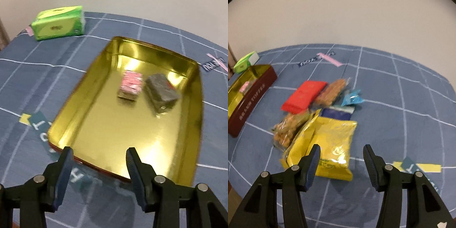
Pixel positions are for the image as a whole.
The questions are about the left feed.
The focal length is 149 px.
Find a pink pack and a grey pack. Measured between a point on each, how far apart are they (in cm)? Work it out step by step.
Pink pack: at (131, 83), depth ≈ 22.9 cm
Grey pack: at (161, 92), depth ≈ 21.6 cm
Difference in the image plane ≈ 4.8 cm
Depth difference = 22.9 - 21.6 = 1.3 cm
Straight-line distance = sqrt(difference in the image plane^2 + depth difference^2) = sqrt(4.8^2 + 1.3^2) = 5.0 cm
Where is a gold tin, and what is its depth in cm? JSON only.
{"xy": [196, 112], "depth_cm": 19.0}
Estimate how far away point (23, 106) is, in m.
0.241
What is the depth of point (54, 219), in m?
0.147
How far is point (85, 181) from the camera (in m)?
0.178
